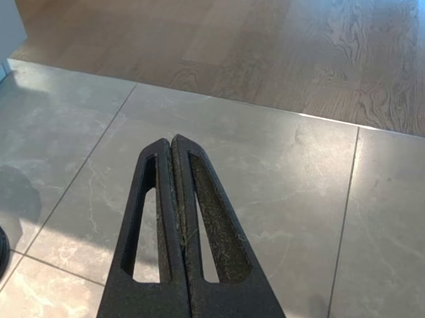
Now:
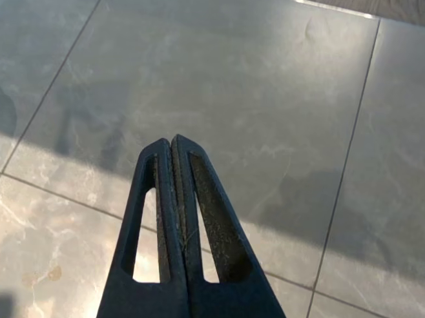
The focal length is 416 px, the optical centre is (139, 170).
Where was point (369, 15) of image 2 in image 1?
[349, 123]
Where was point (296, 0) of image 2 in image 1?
[286, 112]
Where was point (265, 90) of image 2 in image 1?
[262, 184]
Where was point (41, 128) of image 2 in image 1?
[62, 215]
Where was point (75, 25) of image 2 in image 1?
[96, 131]
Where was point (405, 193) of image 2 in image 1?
[399, 274]
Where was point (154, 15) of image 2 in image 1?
[164, 123]
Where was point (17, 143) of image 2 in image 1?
[40, 229]
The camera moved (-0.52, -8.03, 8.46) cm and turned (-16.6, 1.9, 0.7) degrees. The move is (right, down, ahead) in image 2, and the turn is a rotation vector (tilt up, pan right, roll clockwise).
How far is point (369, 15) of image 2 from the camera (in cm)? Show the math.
Match in image 1: (349, 123)
Lens distortion: small
Corrected for the turn = (349, 123) rotated by (16.6, -1.9, -0.7) degrees = (346, -8)
Shift in x = 346 - 369 = -23 px
Pixels from centre = 346 - 139 = 207 px
Depth = (focal length × move right - pixels from centre × move ahead) / shift = (416 × (-0.52) - 207 × 8.46) / (-23) = (-216.32 - 1751.22) / (-23) = -1967.54 / (-23) = 85.5 cm
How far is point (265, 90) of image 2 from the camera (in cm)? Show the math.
Match in image 1: (262, 184)
Lens distortion: small
Corrected for the turn = (262, 184) rotated by (16.6, -1.9, -0.7) degrees = (250, 60)
Shift in y = 60 - 90 = -30 px
Pixels from centre = 60 - 170 = -110 px
Depth = (focal length × move down - pixels from centre × move ahead) / shift = (416 × (-8.03) - (-110) × 8.46) / (-30) = (-3340.48 - (-930.6)) / (-30) = -2409.88 / (-30) = 80.3 cm
